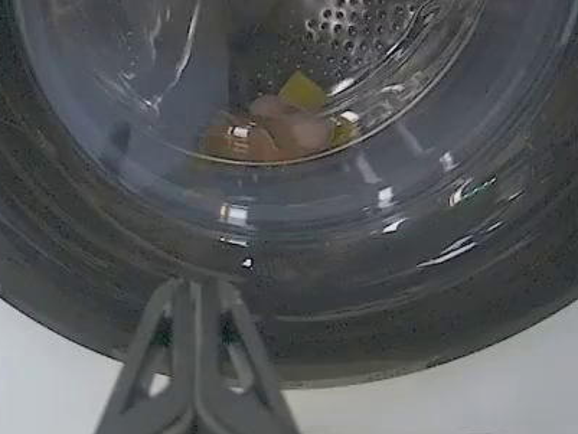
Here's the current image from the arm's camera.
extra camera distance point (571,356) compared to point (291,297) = 9 cm
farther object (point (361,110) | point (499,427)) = point (499,427)
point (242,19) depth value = 43 cm
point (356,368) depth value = 47 cm
